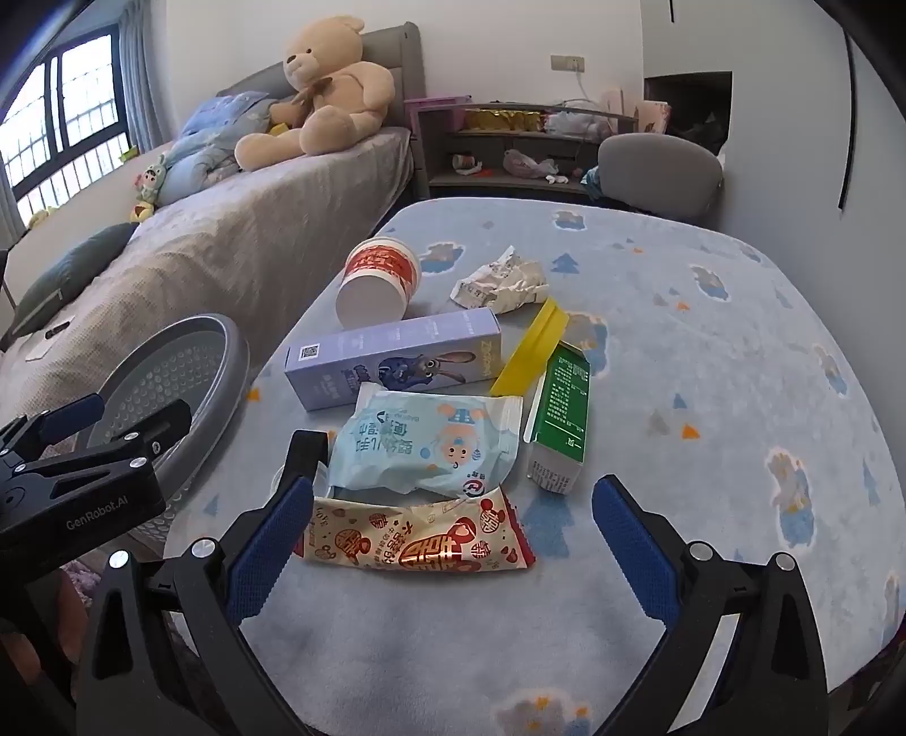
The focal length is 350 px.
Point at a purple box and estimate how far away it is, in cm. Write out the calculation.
Pixel: (423, 354)
Opposite edges: (288, 378), (500, 340)
Size in the image = sqrt((500 - 288)^2 + (378 - 340)^2) = 215 px
Real size ≈ 14.7 cm
Depth = focal length * real size / size in the image = 350 * 14.7 / 215 = 23.9 cm
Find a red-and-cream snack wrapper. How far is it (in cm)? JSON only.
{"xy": [460, 535], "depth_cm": 15.7}
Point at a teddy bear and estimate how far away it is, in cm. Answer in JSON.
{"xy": [344, 95], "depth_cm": 109.4}
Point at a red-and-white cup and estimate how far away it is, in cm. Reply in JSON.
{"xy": [382, 274], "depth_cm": 23.9}
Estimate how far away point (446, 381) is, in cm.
25.0
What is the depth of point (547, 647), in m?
0.129
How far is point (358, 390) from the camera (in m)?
0.240
